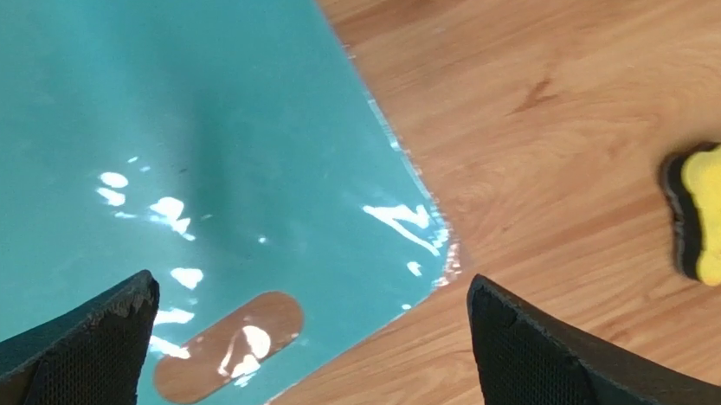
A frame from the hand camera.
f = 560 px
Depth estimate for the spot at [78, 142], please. 249 mm
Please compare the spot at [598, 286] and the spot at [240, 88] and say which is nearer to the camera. the spot at [240, 88]
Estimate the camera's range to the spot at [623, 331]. 327 mm
